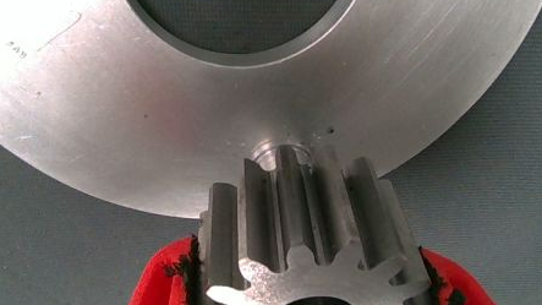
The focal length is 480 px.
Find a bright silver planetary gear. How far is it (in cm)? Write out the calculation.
Position in the image: (316, 277)
Endpoints: (202, 261), (424, 267)
Apparent span = sqrt((424 - 202)**2 + (267 - 261)**2) = 222 px
Actual span ~ 3.7 cm
Distance = focal length * actual span / apparent span = 480 * 3.7 / 222 = 8.0 cm
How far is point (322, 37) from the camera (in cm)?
9.9
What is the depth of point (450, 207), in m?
0.14
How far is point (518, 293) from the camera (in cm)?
17.2
